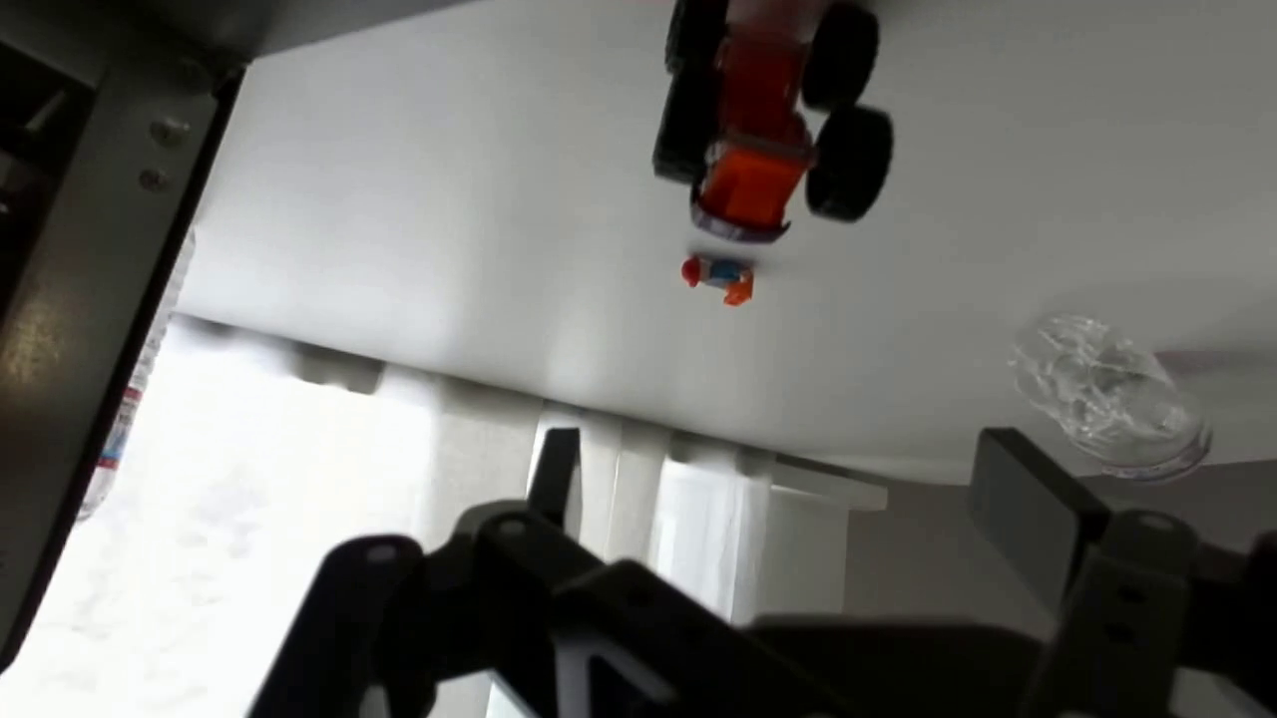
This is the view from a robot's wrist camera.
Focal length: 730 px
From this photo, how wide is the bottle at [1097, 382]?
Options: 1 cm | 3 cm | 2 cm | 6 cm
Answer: 6 cm
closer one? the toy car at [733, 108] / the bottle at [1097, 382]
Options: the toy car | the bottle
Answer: the toy car
